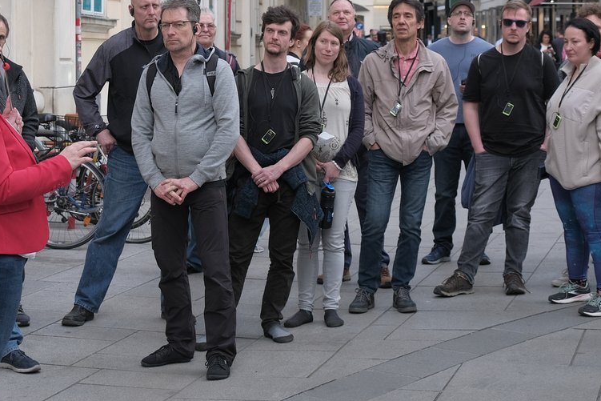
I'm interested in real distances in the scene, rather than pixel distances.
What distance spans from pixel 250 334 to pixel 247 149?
3.92 ft

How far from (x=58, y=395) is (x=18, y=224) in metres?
1.75

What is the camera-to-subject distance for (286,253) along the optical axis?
7.20 meters

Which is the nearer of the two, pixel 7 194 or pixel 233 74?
pixel 7 194

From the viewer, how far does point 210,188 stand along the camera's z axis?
647cm

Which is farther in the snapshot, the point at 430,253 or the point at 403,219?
the point at 430,253

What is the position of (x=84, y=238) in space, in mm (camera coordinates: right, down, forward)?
(-1863, 325, 10416)

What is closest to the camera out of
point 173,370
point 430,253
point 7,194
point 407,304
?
point 7,194

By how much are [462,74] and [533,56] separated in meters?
1.54

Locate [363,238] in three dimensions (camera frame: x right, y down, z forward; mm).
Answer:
(417, 248, 8075)

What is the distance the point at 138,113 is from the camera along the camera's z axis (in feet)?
21.5

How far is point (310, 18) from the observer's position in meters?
38.2

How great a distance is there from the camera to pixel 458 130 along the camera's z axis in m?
9.54

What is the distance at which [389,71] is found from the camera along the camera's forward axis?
315 inches

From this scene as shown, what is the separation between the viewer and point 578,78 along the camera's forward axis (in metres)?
7.94

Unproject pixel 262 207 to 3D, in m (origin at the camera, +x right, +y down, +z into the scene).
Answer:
(-0.22, 0.04, 7.04)

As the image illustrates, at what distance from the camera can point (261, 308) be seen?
7589 mm

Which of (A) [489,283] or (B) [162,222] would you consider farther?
(A) [489,283]

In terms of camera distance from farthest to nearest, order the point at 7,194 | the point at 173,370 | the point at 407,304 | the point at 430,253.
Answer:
the point at 430,253 > the point at 407,304 > the point at 173,370 > the point at 7,194

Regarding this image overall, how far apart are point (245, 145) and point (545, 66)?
2564mm

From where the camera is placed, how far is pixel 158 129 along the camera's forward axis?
650 centimetres

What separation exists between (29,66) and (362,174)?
22.5 feet

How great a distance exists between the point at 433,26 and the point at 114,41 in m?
46.4
